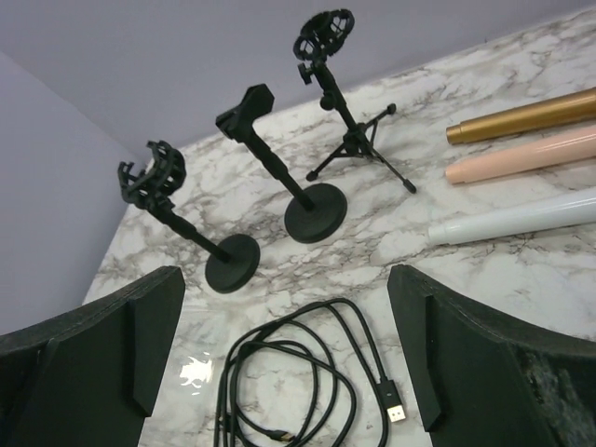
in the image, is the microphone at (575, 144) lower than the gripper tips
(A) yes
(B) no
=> B
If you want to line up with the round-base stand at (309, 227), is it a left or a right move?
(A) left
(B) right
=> B
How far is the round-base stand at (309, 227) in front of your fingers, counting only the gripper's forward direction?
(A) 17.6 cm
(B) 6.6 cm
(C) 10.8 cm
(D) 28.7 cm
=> D
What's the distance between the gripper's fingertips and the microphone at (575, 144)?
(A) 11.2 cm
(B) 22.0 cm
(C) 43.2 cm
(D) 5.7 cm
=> C
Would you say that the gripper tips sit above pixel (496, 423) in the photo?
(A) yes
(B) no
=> A
